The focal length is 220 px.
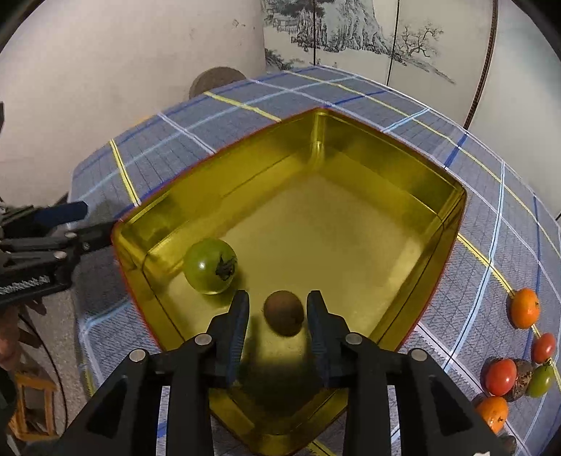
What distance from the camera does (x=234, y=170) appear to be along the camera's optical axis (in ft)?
0.62

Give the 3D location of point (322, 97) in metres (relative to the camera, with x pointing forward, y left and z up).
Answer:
(0.345, -0.076, 0.234)

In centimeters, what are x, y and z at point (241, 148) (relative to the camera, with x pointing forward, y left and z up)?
(17.8, 3.2, 6.7)

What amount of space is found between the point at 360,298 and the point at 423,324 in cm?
5.6

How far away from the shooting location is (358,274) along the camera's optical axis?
0.503ft

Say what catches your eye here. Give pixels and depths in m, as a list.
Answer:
- green tomato [210, 266]: 0.126 m
- small brown fruit [283, 312]: 0.128 m
- gold tin tray [438, 225]: 0.176 m

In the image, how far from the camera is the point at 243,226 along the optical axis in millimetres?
181

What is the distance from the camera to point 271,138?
0.20 metres

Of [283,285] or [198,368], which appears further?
[283,285]

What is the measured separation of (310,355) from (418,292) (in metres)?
0.08

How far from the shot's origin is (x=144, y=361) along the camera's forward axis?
0.06 meters

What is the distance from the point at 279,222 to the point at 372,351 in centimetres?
13.1

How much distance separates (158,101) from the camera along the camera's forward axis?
1.15m

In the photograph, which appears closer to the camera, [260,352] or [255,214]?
[260,352]

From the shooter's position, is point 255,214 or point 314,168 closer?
point 255,214

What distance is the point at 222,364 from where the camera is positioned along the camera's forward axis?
0.07 meters

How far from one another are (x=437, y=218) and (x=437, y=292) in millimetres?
78

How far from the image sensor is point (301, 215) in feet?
0.61
